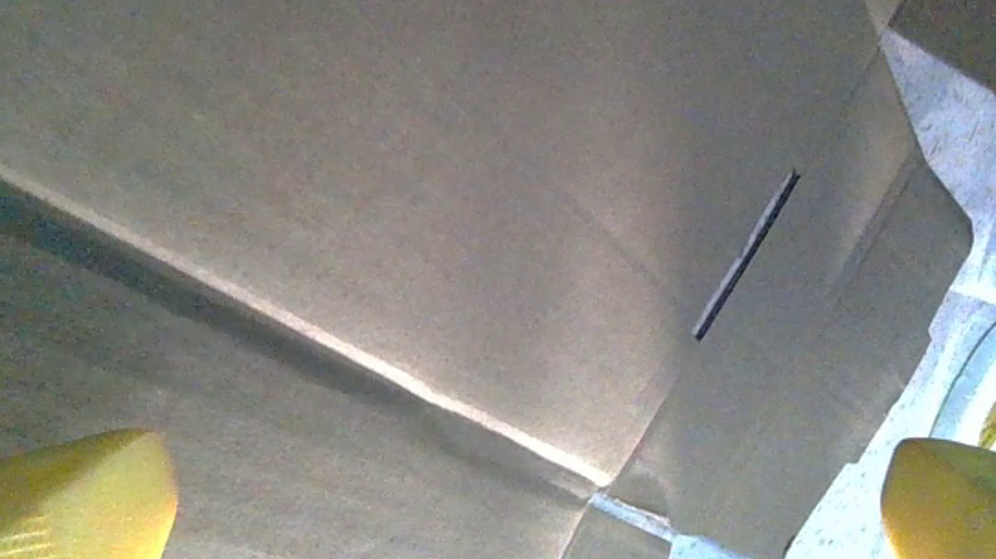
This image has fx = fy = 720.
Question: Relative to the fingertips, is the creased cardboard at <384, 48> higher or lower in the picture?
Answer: In the picture, the creased cardboard at <384, 48> appears higher than the fingertips.

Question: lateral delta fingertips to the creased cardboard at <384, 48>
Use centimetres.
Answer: Approximately 2.4 centimetres to the left.

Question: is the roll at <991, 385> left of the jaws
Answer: No.

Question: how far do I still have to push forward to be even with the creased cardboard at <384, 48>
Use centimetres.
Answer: Looks like 5.1 centimetres.

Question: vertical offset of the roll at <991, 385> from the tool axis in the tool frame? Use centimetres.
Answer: You'd move 17.6 centimetres down.

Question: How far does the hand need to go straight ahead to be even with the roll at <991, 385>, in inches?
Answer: 8.8 inches forward.

